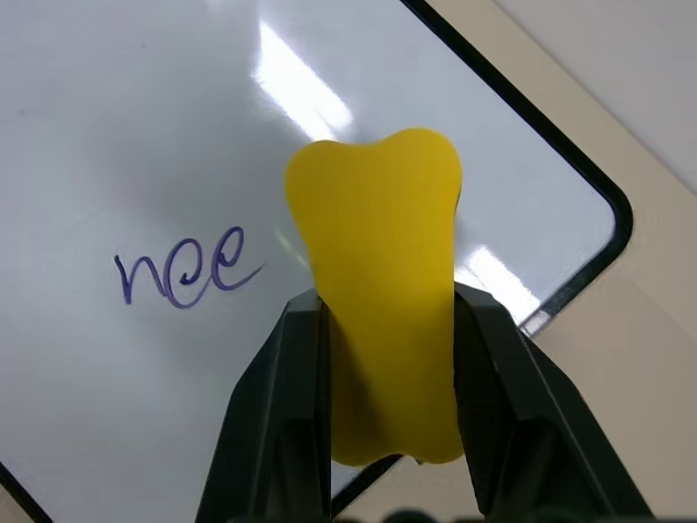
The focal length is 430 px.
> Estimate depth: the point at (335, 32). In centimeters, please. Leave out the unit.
13.9
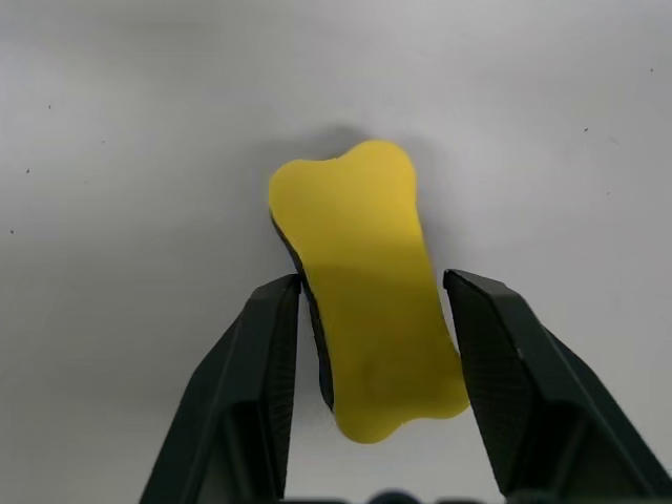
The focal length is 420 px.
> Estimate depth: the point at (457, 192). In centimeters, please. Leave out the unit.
13.0
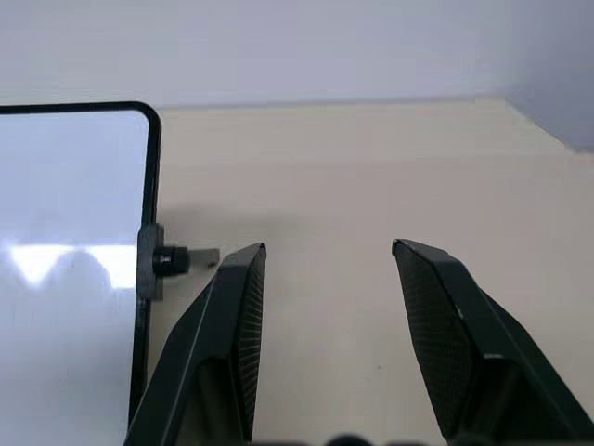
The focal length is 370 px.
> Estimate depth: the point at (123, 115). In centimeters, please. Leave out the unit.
18.6
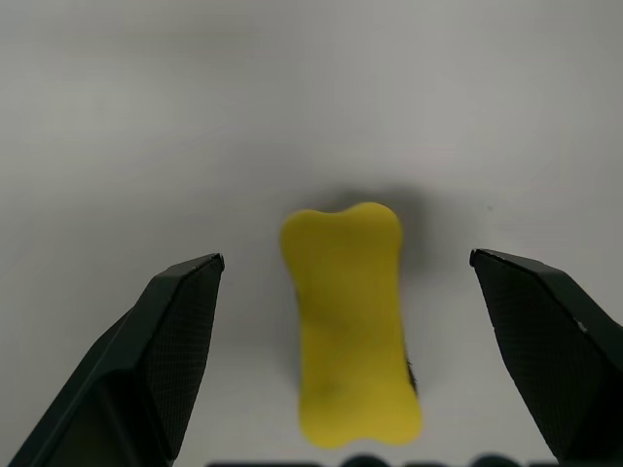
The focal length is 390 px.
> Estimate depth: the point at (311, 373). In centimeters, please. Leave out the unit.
11.5
